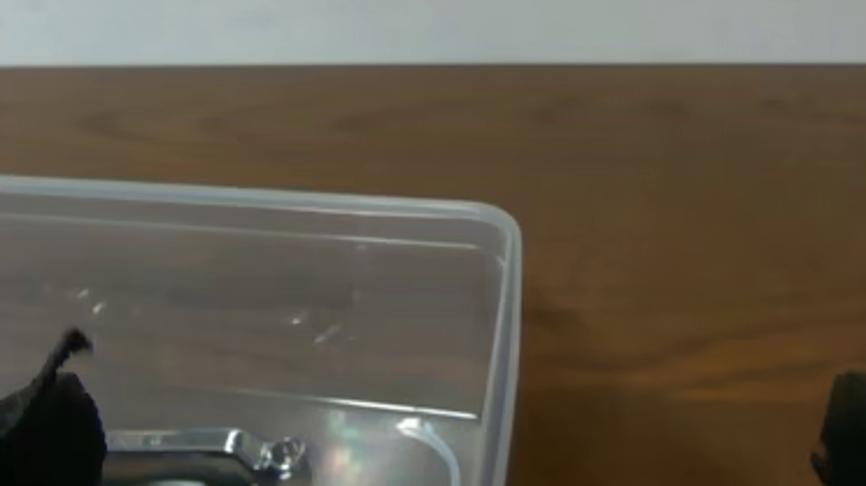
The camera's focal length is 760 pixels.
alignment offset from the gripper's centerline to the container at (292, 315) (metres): left: 0.066; down: 0.112
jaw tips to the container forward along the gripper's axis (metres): 0.179
